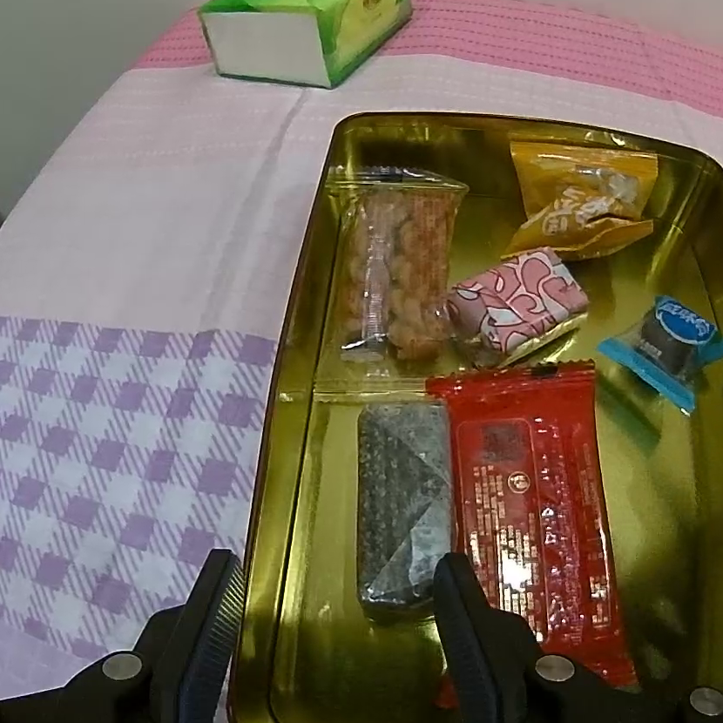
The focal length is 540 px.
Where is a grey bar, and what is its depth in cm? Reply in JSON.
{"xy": [403, 507], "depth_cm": 14.8}
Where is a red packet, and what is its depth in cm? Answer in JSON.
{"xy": [534, 507], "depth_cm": 16.3}
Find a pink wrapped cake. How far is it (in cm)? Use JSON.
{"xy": [516, 298], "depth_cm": 18.4}
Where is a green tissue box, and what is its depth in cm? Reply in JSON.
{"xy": [312, 23], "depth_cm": 25.7}
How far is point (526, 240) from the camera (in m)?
0.205
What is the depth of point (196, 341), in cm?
22.3
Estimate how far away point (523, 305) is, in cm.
18.2
